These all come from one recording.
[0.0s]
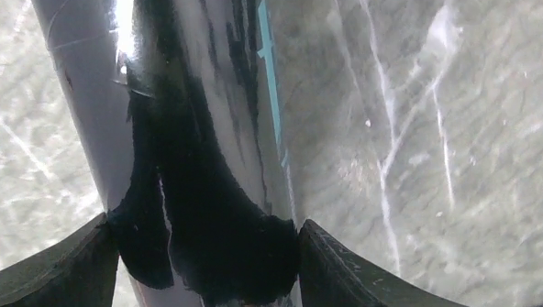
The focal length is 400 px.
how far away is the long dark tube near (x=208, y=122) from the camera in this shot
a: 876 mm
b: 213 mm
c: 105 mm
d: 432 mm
c: 105 mm

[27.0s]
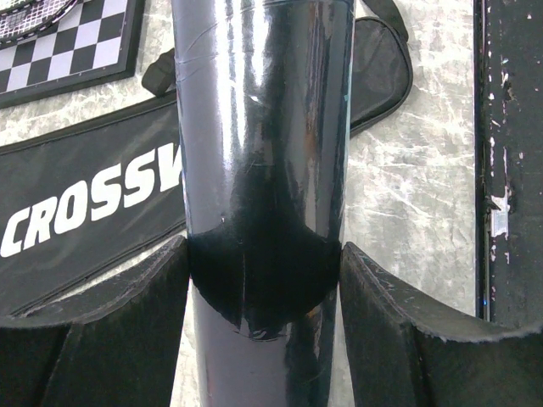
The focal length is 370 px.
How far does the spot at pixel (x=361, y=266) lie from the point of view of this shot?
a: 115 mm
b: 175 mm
a: 115 mm

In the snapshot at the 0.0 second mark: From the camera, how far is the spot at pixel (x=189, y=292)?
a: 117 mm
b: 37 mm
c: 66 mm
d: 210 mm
a: 117 mm

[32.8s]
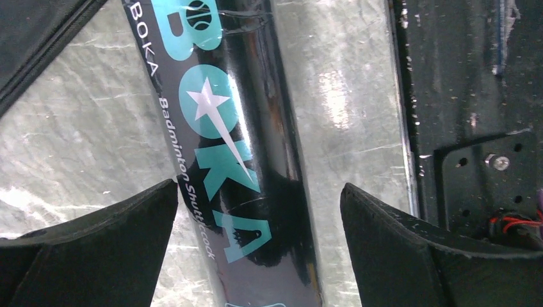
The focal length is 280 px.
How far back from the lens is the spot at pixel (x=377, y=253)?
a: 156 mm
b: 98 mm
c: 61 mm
b: 98 mm

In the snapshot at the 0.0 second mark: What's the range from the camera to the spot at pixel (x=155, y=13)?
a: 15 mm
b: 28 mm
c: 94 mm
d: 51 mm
c: 94 mm

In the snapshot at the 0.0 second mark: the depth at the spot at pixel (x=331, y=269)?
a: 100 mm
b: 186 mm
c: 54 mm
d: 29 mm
a: 100 mm

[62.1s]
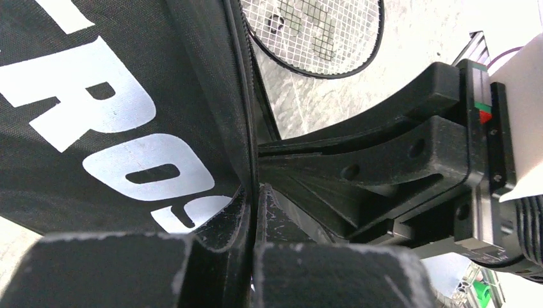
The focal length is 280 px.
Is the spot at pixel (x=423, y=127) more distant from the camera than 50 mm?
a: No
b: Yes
b: Yes

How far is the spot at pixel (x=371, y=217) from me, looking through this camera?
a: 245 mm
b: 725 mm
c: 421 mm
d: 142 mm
d: 142 mm

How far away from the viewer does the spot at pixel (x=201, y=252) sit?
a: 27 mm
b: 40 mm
b: 40 mm

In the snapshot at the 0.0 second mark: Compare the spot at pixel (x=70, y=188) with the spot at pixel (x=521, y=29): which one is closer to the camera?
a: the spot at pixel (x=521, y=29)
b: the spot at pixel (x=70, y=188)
a: the spot at pixel (x=521, y=29)

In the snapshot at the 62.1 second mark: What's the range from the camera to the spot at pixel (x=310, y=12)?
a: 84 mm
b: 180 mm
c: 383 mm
c: 383 mm

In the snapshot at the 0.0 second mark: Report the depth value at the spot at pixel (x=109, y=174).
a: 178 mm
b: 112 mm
b: 112 mm

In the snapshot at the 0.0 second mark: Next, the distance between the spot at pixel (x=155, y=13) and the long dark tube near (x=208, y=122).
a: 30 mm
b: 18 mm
a: 30 mm

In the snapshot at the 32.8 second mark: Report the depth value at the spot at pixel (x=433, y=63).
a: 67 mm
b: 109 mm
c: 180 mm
c: 180 mm

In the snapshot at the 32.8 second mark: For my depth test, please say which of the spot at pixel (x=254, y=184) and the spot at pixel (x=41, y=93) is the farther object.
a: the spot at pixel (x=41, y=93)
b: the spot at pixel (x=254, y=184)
a: the spot at pixel (x=41, y=93)

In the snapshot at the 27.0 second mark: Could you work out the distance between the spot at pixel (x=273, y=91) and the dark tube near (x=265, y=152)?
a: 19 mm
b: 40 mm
a: 19 mm

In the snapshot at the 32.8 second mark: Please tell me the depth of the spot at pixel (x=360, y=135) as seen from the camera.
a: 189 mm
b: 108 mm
a: 189 mm

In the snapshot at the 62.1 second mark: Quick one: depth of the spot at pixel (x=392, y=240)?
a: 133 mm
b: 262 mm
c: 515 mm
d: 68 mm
a: 133 mm

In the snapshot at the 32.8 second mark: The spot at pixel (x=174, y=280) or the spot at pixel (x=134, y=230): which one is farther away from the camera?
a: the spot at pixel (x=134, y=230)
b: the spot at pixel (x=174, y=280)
b: the spot at pixel (x=174, y=280)

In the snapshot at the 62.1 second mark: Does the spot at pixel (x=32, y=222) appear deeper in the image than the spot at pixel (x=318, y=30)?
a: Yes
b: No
b: No

